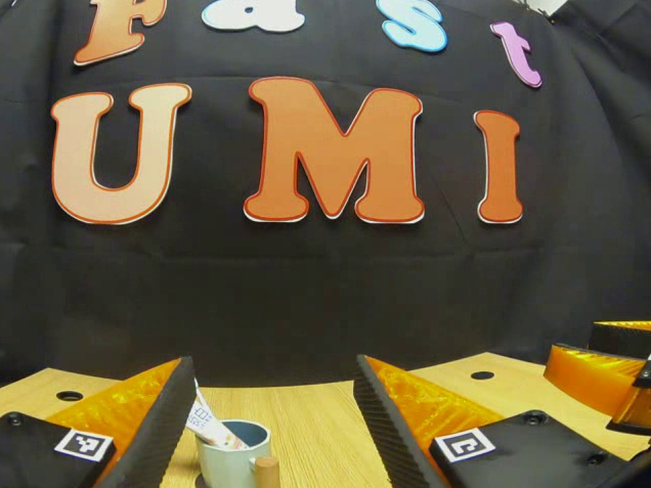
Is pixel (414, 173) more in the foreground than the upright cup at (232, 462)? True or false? false
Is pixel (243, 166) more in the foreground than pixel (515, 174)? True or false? true
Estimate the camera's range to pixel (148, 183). 52.4 centimetres
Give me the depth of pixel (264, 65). 56.7 centimetres
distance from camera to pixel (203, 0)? 54.9 centimetres
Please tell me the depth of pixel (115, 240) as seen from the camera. 52.2 centimetres
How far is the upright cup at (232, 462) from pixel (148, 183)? 52.4 centimetres
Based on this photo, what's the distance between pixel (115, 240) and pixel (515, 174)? 91.0 centimetres
